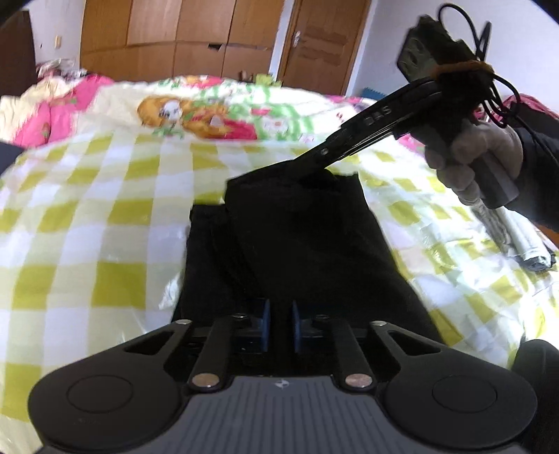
the green-and-white checked bedspread at x=87, y=195 distance from lens: 28 cm
depth at the surface at x=457, y=205: 52 cm
closest to lens, the surface at x=116, y=243 or the surface at x=326, y=43: the surface at x=116, y=243
more distant: the surface at x=324, y=44 or the surface at x=303, y=332: the surface at x=324, y=44
the surface at x=161, y=190 distance from lens: 33 cm
distance camera to the surface at x=280, y=63: 227 cm
